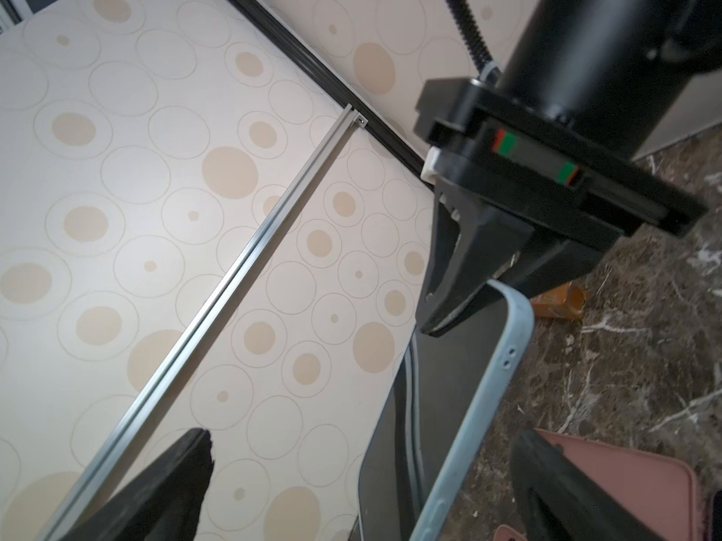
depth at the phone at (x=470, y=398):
12 centimetres
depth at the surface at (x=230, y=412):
55 centimetres
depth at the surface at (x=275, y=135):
68 centimetres
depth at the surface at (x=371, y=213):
74 centimetres
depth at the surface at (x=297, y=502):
57 centimetres
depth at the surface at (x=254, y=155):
65 centimetres
